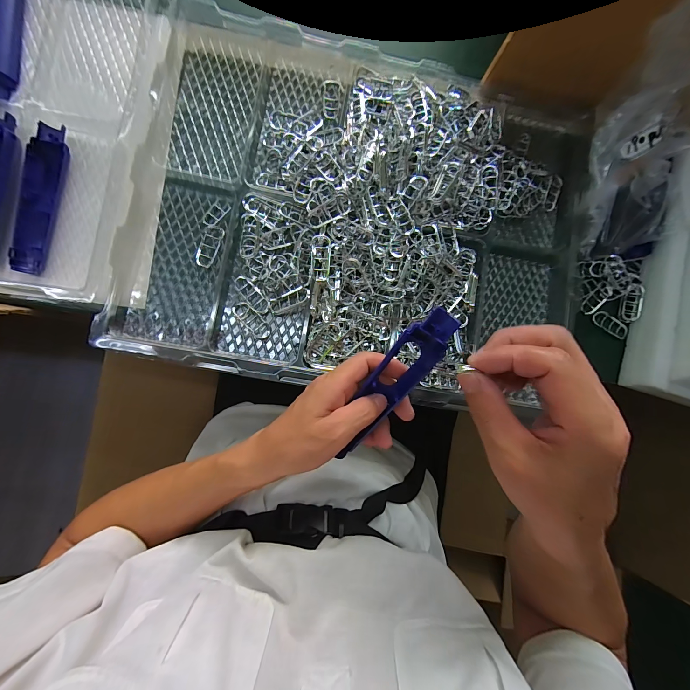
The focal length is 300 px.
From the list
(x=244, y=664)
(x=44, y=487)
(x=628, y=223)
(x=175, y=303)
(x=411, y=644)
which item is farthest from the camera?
(x=44, y=487)

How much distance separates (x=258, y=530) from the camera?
0.30m

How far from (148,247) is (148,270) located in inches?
1.07

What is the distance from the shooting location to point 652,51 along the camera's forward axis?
1.057 feet

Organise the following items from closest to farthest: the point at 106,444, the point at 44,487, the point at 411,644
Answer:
the point at 411,644, the point at 106,444, the point at 44,487

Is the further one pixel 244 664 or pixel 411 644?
pixel 411 644

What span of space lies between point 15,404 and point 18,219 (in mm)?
516

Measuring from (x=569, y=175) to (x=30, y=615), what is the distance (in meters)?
0.71

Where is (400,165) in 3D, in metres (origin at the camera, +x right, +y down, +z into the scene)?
(0.066, -0.214, 0.358)

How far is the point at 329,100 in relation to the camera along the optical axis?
15.63 inches

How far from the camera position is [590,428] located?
15.7 cm

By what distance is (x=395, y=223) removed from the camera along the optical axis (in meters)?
0.36

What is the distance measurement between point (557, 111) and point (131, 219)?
57.5 cm

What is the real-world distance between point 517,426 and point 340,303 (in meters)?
0.23

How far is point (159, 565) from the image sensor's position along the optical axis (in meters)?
0.27

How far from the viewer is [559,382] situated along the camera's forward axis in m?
0.17

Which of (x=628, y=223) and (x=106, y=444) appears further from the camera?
(x=106, y=444)

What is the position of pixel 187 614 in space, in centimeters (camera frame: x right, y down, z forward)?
(-11.3, 19.4, 21.6)

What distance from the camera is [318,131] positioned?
0.39m

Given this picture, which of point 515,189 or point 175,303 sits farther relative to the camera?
point 515,189

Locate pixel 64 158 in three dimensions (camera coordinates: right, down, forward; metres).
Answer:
(-0.327, -0.218, 0.350)

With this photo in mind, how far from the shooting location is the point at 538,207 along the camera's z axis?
41.7 centimetres

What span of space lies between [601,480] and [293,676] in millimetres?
242
